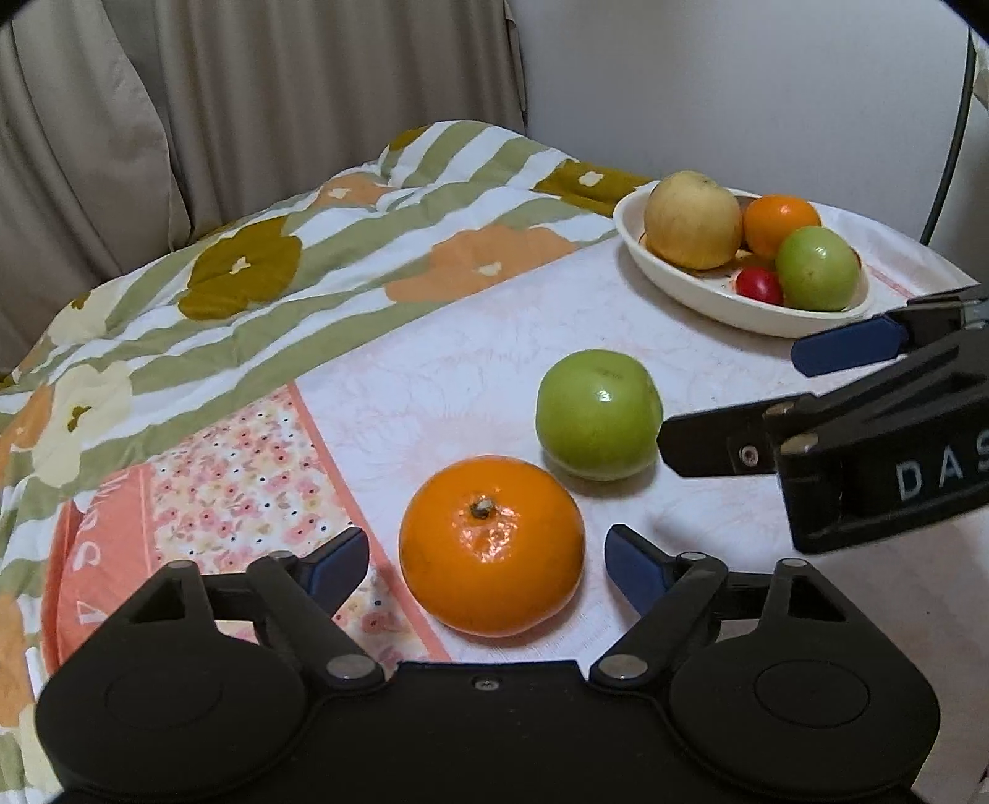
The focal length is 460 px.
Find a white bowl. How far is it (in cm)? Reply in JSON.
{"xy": [705, 291], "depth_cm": 22.4}
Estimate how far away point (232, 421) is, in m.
0.241
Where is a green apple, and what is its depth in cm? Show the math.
Pixel: (599, 409)
Opposite edges: (590, 478), (607, 350)
Apparent span = √((607 - 590)² + (478 - 350)²) = 129 px
Physical span ≈ 5.0 cm
Depth = focal length × physical span / apparent span = 460 × 5.0 / 129 = 17.8 cm
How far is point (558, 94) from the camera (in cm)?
106.7
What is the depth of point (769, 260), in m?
0.256
